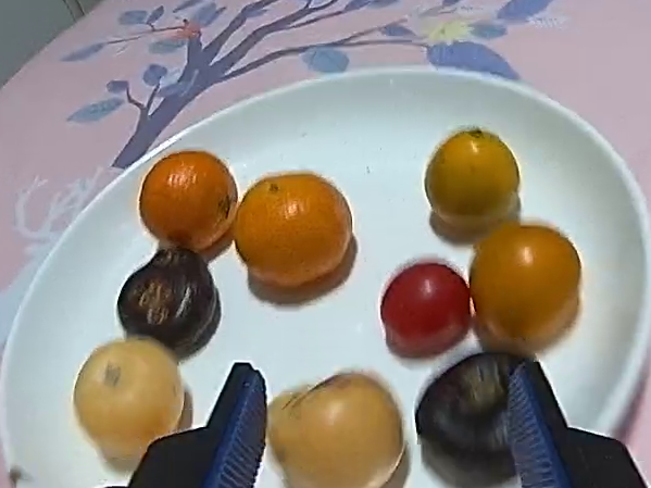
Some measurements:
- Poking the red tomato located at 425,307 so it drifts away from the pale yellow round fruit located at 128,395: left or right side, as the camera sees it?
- left
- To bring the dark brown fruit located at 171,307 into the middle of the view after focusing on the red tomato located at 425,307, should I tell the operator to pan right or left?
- left
